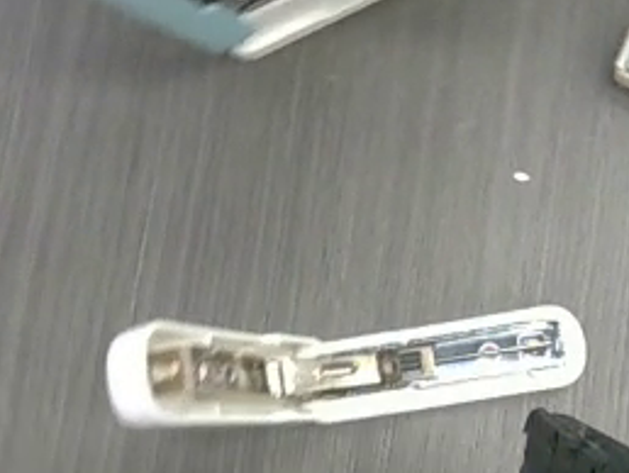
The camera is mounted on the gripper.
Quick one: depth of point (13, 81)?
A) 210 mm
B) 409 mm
B) 409 mm
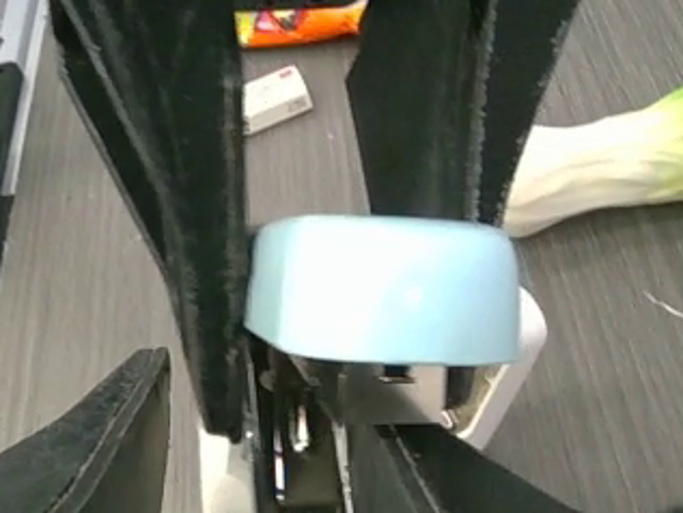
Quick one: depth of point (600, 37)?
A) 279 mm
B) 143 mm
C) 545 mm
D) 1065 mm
C) 545 mm
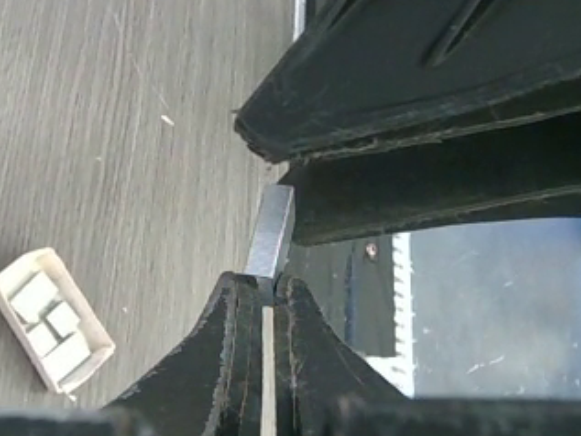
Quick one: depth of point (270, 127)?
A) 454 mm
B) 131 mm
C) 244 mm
B) 131 mm
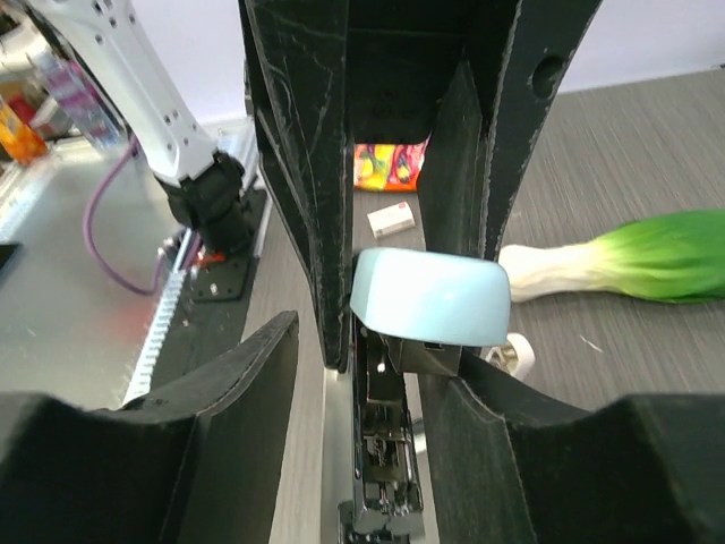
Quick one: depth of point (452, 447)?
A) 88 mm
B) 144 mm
A) 88 mm
